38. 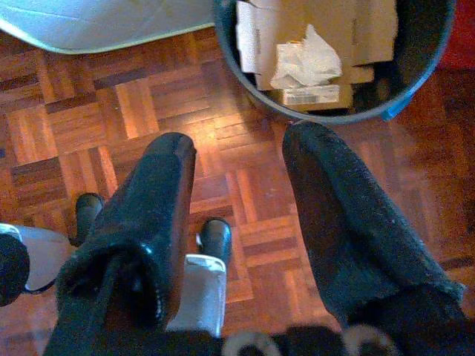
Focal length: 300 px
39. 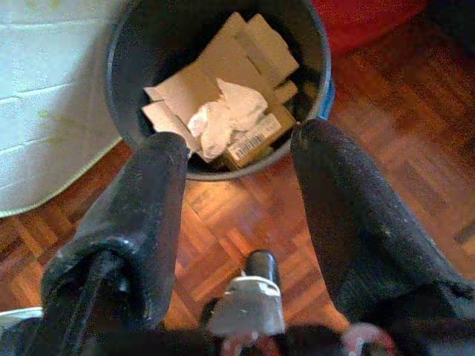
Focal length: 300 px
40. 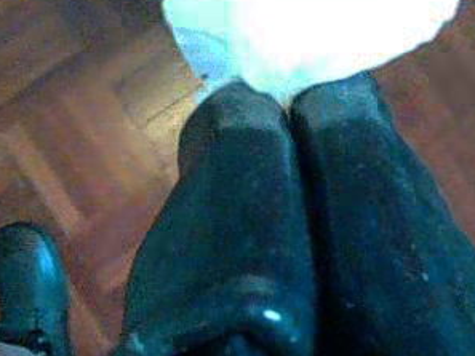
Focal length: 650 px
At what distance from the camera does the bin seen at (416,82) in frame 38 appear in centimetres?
37.1 centimeters
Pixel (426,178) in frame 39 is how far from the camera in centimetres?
60.8 centimeters
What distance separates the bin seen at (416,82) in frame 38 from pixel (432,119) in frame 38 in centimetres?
35.8 centimeters
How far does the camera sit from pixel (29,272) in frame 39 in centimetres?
71.6 centimeters
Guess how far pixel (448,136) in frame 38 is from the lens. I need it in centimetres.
65.9 centimeters
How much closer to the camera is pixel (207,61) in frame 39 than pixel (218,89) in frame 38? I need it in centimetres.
16.8 centimeters
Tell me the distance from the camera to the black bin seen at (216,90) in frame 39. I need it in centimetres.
52.2 centimeters
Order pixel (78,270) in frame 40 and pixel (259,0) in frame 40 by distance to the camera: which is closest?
Pixel (259,0) in frame 40
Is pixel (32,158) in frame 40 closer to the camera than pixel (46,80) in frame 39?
No
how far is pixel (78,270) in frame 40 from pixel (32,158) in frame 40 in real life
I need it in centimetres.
12.9 centimeters
